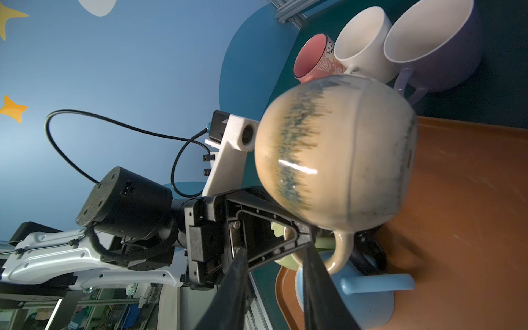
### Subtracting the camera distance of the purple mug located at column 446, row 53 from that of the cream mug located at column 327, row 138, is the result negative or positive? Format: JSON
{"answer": "negative"}

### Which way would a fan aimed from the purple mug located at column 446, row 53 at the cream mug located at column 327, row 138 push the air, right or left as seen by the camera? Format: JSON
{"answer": "left"}

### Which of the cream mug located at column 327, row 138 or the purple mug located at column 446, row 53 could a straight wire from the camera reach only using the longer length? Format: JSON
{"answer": "the purple mug"}

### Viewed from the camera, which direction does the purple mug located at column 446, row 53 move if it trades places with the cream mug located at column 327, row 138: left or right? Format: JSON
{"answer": "left"}

